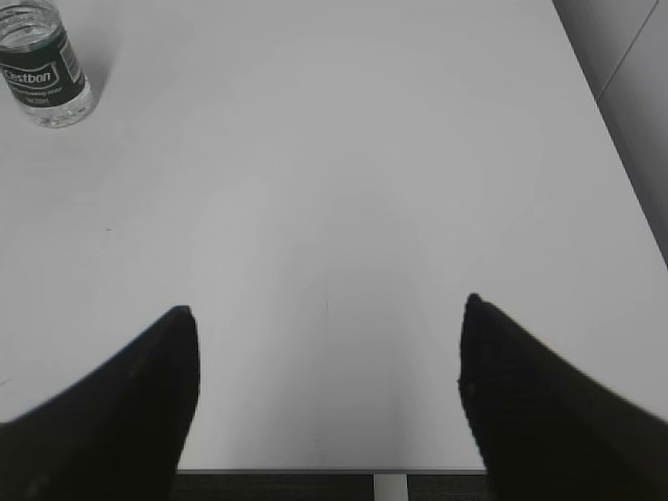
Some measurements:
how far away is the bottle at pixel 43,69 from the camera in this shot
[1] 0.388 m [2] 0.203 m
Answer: 1
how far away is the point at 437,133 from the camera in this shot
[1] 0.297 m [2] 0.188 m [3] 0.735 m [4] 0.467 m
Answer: 4
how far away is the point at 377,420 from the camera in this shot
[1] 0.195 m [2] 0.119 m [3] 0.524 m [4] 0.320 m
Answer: 4
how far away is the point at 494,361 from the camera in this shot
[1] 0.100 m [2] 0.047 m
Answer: 1
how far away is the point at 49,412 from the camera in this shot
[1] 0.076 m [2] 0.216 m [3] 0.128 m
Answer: 1
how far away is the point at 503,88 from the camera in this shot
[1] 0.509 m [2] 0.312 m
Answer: 1
